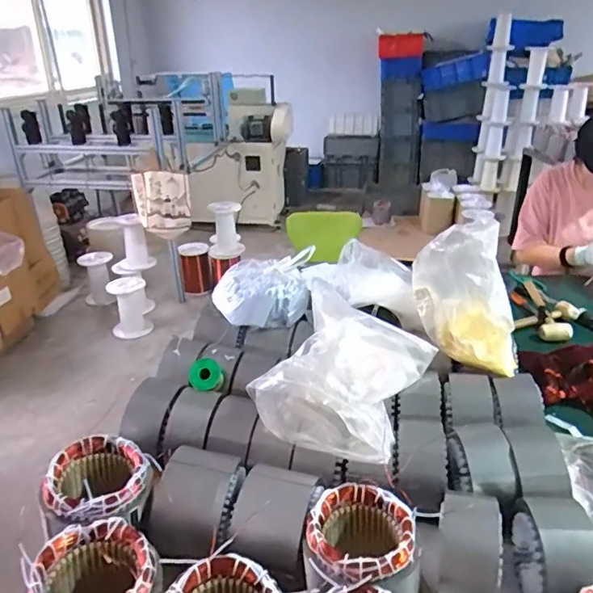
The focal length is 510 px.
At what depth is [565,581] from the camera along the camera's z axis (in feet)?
2.15

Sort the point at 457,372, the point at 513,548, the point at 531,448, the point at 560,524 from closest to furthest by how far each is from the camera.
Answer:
1. the point at 560,524
2. the point at 513,548
3. the point at 531,448
4. the point at 457,372

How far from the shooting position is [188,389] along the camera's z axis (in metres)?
0.97

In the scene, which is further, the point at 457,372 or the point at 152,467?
the point at 457,372

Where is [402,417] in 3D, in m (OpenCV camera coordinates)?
(0.198, 0.225, 0.954)

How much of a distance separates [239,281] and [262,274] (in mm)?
64

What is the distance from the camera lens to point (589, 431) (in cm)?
103.9

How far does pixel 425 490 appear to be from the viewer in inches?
33.57

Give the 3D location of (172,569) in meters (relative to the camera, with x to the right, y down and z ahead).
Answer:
(-0.154, 0.340, 0.637)

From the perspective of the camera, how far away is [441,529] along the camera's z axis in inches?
27.98

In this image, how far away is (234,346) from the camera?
1.14 m

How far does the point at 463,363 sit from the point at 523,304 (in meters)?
0.61

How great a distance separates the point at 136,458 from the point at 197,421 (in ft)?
0.52

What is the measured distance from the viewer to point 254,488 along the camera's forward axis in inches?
29.94

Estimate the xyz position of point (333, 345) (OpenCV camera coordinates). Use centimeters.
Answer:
(6.0, 8.0, 83.9)

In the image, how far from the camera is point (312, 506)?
0.73 m

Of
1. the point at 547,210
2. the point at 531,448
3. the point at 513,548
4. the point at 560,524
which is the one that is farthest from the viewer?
the point at 547,210

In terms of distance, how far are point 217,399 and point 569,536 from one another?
59.4 cm

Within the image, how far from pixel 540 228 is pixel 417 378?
1.26 metres

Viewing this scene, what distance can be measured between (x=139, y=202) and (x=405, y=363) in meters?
2.23

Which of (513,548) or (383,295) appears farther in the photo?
(383,295)

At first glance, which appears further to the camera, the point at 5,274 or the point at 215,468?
the point at 5,274

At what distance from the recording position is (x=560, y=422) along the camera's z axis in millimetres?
1050
